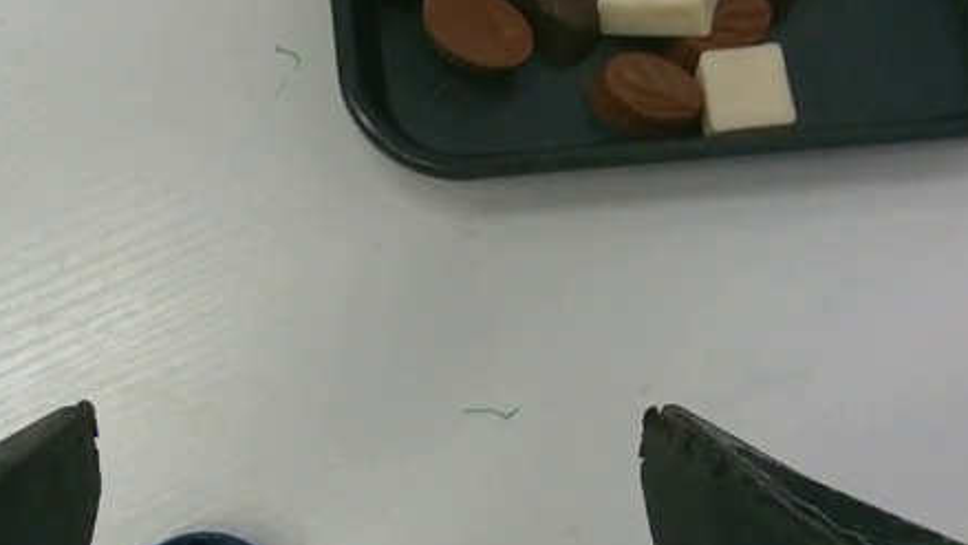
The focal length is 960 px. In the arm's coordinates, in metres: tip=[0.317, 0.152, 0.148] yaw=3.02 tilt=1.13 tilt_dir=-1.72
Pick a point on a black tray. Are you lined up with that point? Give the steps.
Black tray: at (929, 38)
Where the gripper would land if lowered vertically: (349, 487)
Offset right in the image ≈ 0.199 m
Offset up in the image ≈ 0.151 m
Image right, in the arm's axes = (cos(yaw), sin(yaw)) = (cos(3.02), sin(3.02)) = (-0.993, 0.121)
Image up, in the arm's axes = (-sin(yaw), cos(yaw)) = (-0.121, -0.993)
Move = offset right × image right + offset up × image up = 0.199 × (-0.993, 0.121) + 0.151 × (-0.121, -0.993) = (-0.216, -0.126) m
Goal = tip + move = (0.317, 0.152) + (-0.216, -0.126) = (0.101, 0.026) m
Distance to move = √((-0.216)² + (-0.126)²) = 0.250 m
Lined up (within 0.02 m)? 0.250 ≥ 0.02, so no
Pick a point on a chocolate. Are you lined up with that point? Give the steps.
Chocolate: at (475, 25)
Where the gripper would land if lowered vertically: (349, 487)
Offset right in the image ≈ 0.039 m
Offset up in the image ≈ 0.144 m
Image right, in the arm's axes = (cos(yaw), sin(yaw)) = (cos(3.02), sin(3.02)) = (-0.993, 0.121)
Image up, in the arm's axes = (-sin(yaw), cos(yaw)) = (-0.121, -0.993)
Move = offset right × image right + offset up × image up = 0.039 × (-0.993, 0.121) + 0.144 × (-0.121, -0.993) = (-0.056, -0.138) m
Goal = tip + move = (0.317, 0.152) + (-0.056, -0.138) = (0.261, 0.014) m
Distance to move = √((-0.056)² + (-0.138)²) = 0.149 m
Lined up (within 0.02 m)? 0.149 ≥ 0.02, so no
